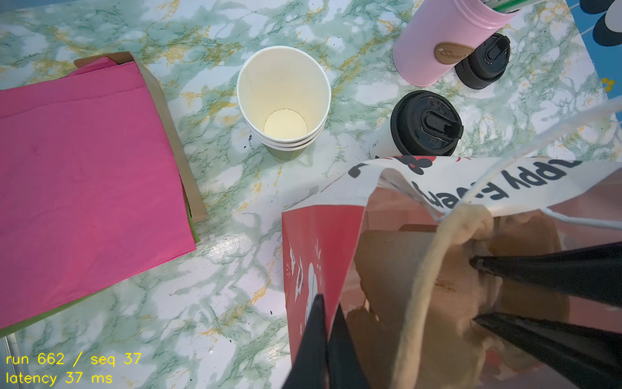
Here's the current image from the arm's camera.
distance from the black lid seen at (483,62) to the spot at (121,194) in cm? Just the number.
58.0
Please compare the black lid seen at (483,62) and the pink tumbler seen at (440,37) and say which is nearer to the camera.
pink tumbler
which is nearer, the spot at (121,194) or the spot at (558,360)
spot at (558,360)
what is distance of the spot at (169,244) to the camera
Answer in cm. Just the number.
24.1
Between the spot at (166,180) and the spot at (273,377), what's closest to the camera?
spot at (166,180)
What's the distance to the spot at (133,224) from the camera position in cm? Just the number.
24.3
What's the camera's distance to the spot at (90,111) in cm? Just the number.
25.4
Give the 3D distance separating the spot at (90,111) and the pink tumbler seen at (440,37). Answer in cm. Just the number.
45.7
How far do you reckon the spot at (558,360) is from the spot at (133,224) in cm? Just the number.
35.2
